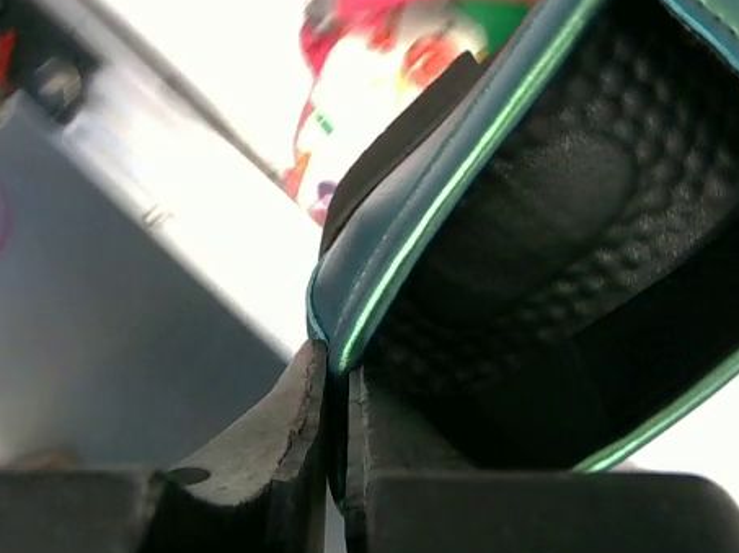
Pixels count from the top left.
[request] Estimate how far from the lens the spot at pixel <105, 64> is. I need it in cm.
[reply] The range from the camera to the spot at pixel <105, 64> is 41.7 centimetres.
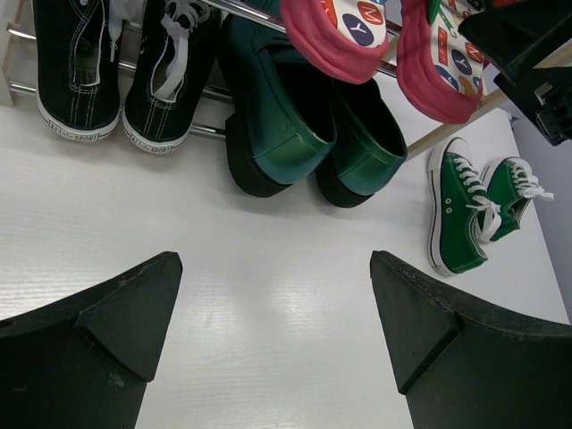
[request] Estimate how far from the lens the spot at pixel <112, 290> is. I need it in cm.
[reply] The range from the camera to the spot at pixel <112, 290> is 9.9 centimetres.
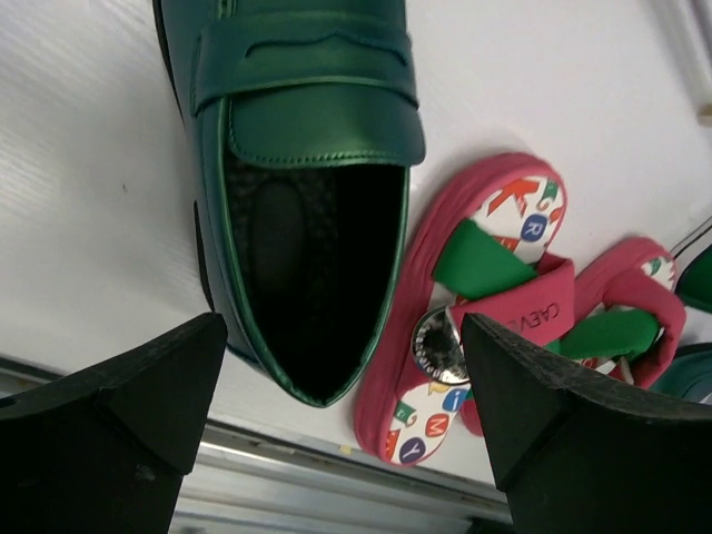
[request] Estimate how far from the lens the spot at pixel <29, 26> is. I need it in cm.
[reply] The range from the camera to the spot at pixel <29, 26> is 18.0 centimetres.
